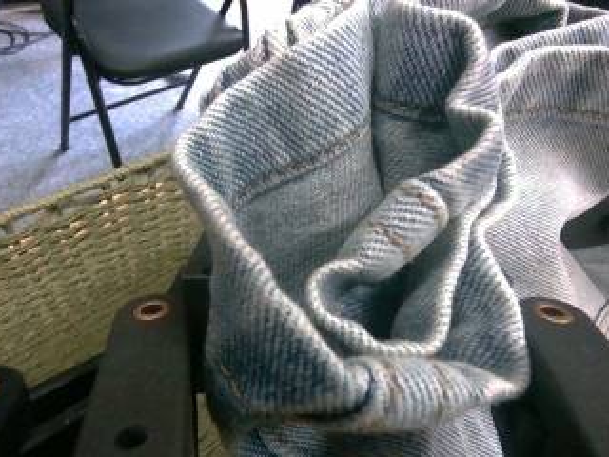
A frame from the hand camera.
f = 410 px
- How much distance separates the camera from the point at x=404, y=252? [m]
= 0.073
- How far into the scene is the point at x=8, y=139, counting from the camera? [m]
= 1.222
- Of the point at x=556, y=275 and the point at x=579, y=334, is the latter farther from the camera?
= No
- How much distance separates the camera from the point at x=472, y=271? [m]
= 0.076
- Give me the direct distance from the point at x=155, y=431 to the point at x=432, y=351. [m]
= 0.045
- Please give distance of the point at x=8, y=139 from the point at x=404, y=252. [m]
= 1.499
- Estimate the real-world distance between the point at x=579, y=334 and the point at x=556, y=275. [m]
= 0.043
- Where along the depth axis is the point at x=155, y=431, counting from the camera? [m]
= 0.052
